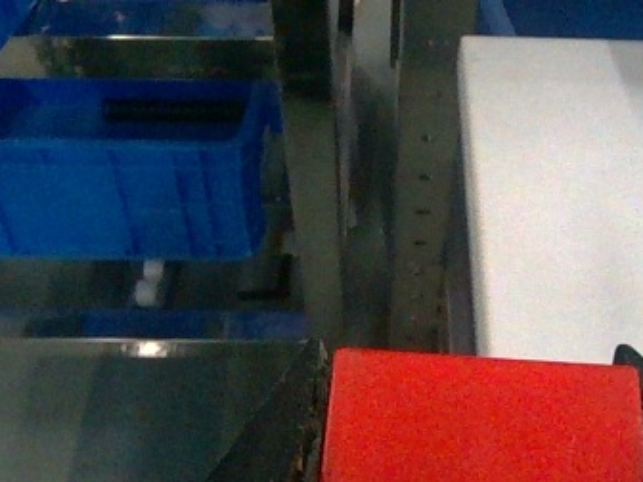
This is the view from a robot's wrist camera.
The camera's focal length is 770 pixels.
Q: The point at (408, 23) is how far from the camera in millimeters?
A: 520
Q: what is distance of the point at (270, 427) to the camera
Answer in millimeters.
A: 79
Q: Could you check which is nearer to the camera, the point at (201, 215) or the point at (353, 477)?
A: point at (353, 477)
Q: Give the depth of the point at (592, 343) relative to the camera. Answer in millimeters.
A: 303
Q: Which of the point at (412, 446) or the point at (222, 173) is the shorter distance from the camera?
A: point at (412, 446)
